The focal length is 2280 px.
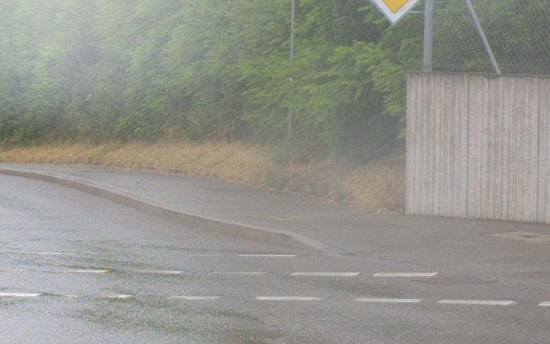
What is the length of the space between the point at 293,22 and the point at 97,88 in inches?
793

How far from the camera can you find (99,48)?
58.1 m

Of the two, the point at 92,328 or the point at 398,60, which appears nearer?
the point at 92,328

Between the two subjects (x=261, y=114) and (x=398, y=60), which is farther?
(x=261, y=114)

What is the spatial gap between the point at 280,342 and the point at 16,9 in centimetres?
5568

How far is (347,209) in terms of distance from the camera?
25.9 metres

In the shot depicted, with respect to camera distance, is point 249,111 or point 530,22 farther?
point 249,111

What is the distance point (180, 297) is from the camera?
663 inches

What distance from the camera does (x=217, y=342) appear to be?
1361cm

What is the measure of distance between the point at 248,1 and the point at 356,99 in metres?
12.6

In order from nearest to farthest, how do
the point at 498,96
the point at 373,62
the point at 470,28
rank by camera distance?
1. the point at 498,96
2. the point at 470,28
3. the point at 373,62

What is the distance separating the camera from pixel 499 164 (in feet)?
76.7

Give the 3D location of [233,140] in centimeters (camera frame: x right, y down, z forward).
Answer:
(-79, -60, 4321)

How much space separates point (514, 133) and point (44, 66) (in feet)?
136

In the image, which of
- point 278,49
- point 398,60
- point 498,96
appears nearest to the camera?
point 498,96

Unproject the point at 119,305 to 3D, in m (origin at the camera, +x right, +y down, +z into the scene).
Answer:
(-1.09, 0.92, 15.91)

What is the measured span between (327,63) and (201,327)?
1696 cm

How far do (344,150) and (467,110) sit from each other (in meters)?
9.42

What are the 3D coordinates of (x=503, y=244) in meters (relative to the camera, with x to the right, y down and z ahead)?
(2.10, 0.66, 21.02)

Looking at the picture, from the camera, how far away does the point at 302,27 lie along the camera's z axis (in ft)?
121

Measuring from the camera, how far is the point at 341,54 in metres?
30.3

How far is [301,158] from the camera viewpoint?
3398cm

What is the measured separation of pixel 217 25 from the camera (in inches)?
1750
